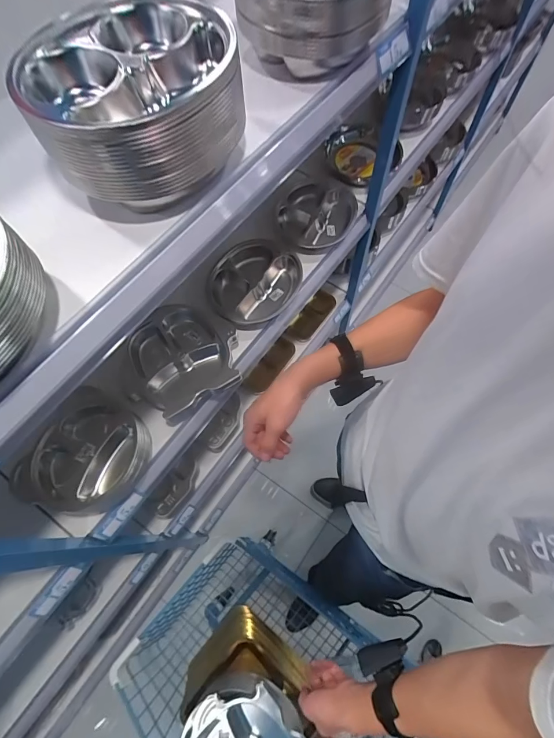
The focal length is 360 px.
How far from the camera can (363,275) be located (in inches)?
49.98

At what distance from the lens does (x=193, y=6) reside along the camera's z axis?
0.413 metres

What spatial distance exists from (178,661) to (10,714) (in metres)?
0.396

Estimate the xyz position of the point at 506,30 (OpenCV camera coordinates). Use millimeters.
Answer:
(714, -1035, 1140)

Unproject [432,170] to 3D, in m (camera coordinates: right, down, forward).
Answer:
(0.613, -0.763, 1.416)

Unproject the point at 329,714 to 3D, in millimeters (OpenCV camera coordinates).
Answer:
(76, 503, 477)

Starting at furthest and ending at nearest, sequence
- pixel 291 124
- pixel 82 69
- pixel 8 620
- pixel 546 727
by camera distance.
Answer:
pixel 8 620, pixel 291 124, pixel 82 69, pixel 546 727

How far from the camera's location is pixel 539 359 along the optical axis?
23.1 cm

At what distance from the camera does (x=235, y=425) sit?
1034 millimetres

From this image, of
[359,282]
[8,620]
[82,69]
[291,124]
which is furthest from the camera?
[359,282]

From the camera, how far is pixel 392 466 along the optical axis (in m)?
0.396

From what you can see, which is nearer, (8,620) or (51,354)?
(51,354)

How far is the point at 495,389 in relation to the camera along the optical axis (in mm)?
259

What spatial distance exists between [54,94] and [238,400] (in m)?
0.773

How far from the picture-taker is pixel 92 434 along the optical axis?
67.6 centimetres

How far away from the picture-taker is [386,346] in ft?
1.707

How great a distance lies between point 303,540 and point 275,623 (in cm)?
53.9

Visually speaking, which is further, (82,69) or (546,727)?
(82,69)

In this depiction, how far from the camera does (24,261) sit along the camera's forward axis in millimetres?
343

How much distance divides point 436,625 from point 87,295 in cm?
152.0

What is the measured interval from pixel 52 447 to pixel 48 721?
1082 mm

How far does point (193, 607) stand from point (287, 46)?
1.144 meters

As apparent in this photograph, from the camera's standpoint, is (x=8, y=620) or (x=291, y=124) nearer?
(x=291, y=124)
